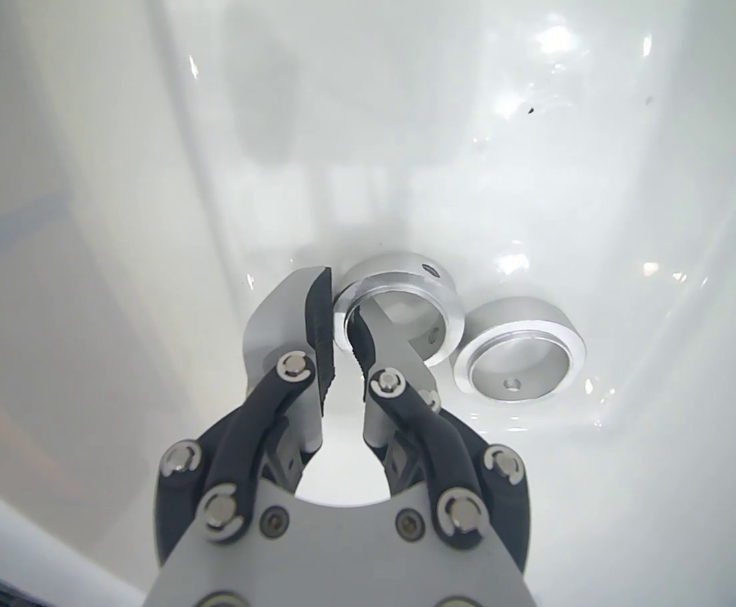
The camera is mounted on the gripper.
Q: Does the camera see the spot at pixel (495, 104) from a shorter distance than the spot at pixel (273, 285)?
[A] Yes [B] No
A: A
Q: How far does the camera sit from the spot at pixel (524, 297)?
[A] 0.260 metres [B] 0.125 metres
A: B
Q: So how far away from us is the spot at pixel (263, 273) in this picture?
[A] 0.122 metres [B] 0.060 metres [C] 0.029 metres [D] 0.250 metres
A: A
Q: Has the spot at pixel (470, 495) got more than 0.2 metres of space between it and the camera?
[A] Yes [B] No
A: B
Q: Identify the one closer to the camera: the spot at pixel (345, 454) or the spot at pixel (109, 327).
[A] the spot at pixel (345, 454) [B] the spot at pixel (109, 327)
A: B
Q: how far away is the spot at pixel (470, 495) from the spot at pixel (495, 104)
[A] 0.097 metres [B] 0.197 metres
A: A
